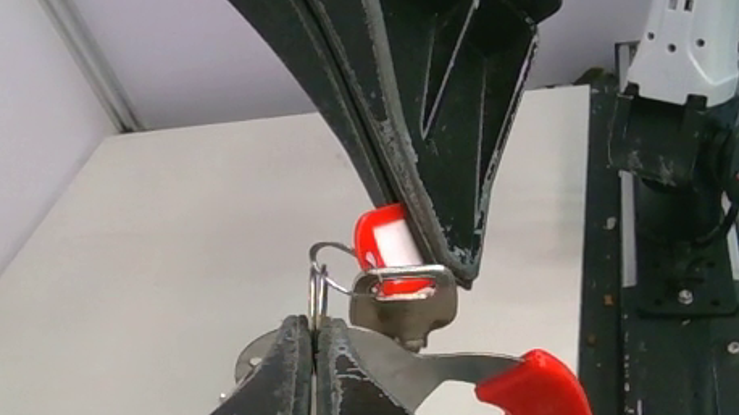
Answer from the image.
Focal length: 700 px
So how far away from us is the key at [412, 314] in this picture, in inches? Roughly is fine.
Roughly 6in.
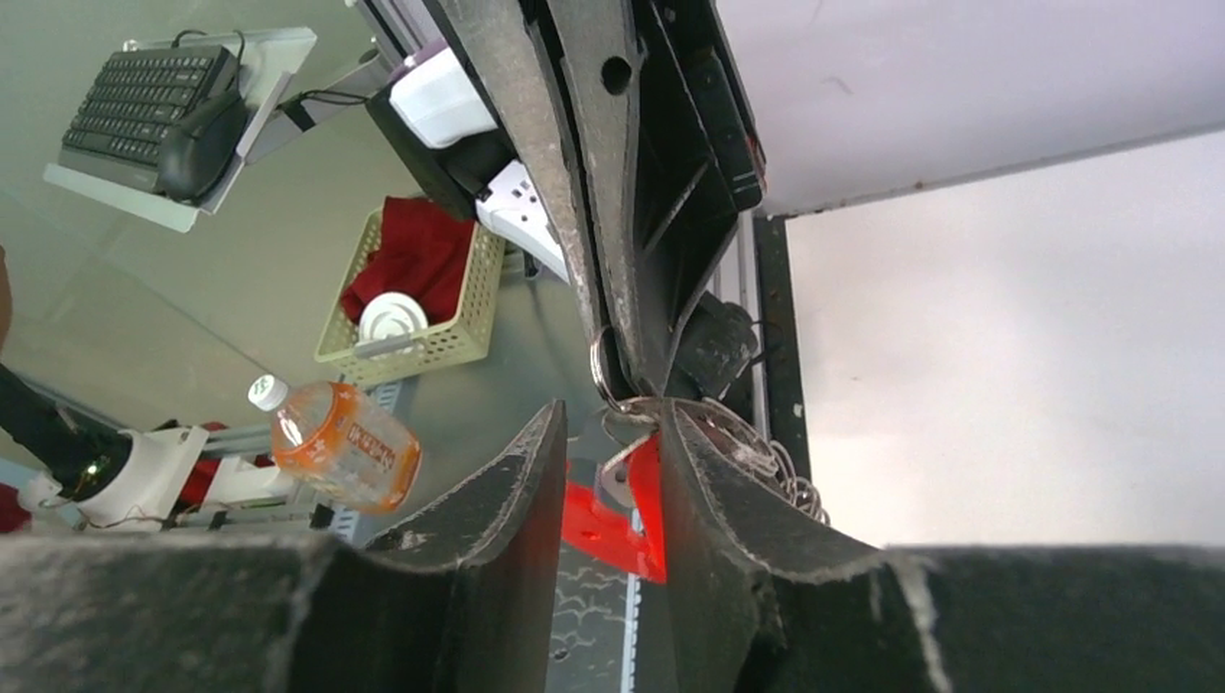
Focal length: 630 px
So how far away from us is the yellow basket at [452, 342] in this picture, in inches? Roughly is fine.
Roughly 30in.
